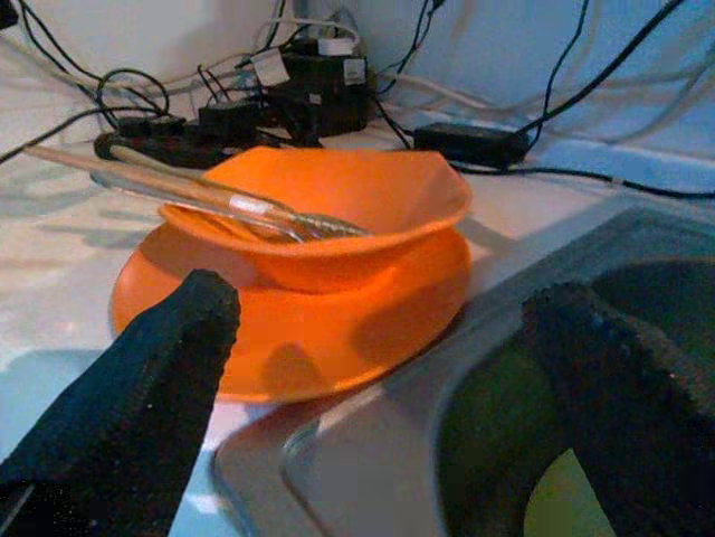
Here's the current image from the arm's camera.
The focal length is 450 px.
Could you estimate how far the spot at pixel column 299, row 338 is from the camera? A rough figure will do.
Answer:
10 inches
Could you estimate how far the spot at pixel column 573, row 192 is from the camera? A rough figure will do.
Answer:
17 inches
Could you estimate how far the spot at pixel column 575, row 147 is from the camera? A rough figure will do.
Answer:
19 inches
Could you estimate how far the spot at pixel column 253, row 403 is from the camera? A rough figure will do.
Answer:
8 inches
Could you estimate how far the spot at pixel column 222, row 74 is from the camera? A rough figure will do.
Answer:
29 inches
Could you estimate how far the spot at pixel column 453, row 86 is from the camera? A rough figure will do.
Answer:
23 inches
